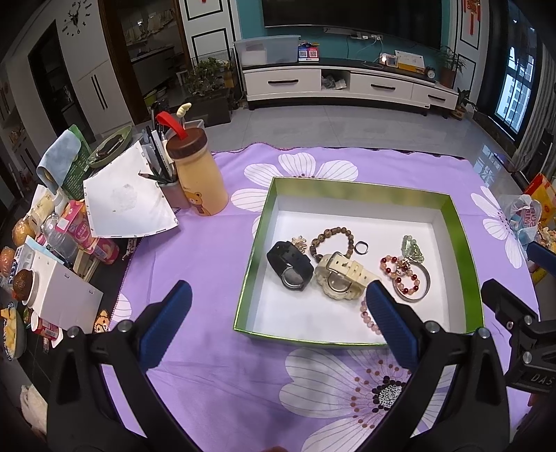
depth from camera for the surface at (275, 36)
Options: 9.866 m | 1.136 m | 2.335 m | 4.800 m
1.136 m

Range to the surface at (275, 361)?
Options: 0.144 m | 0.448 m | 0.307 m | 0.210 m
0.210 m

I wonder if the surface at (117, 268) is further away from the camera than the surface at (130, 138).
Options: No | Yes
No

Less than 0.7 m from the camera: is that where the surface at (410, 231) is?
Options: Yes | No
Yes

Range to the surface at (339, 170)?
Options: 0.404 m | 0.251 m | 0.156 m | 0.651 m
0.404 m

